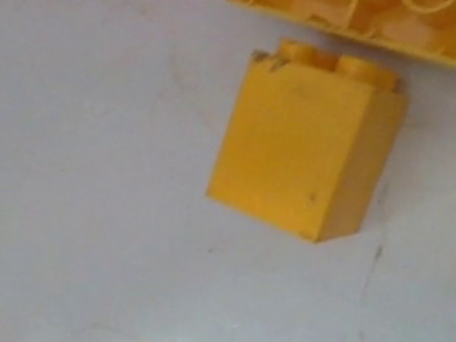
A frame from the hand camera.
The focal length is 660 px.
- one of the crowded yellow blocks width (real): 1.6 inches
